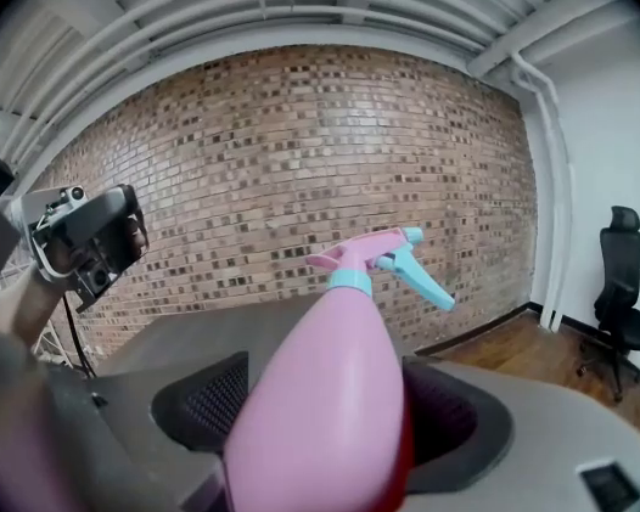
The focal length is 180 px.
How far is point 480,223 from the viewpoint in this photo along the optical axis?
3.603ft

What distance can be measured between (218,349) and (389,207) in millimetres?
1094

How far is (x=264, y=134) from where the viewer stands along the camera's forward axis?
0.894 meters

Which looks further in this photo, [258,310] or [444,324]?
[444,324]

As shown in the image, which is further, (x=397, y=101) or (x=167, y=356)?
(x=397, y=101)

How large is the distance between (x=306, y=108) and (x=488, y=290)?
1.922m

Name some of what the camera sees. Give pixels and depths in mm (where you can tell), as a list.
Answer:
- brick wall (297, 164): 939 mm
- spray bottle (326, 359)

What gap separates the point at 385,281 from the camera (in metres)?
1.091

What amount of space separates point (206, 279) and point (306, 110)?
3.738 ft

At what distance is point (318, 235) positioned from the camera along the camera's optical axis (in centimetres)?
100.9

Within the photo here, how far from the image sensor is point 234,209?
0.944m

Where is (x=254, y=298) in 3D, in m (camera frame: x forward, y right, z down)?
(1.033, -0.386, 0.250)

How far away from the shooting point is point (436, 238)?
1.081 m

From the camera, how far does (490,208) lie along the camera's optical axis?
109.0 cm

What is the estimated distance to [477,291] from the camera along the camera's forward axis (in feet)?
3.919

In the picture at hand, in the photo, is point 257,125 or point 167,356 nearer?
point 167,356

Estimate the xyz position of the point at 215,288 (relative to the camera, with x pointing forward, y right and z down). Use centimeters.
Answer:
(100.1, -62.3, 19.2)

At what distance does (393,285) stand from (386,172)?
2.274 feet
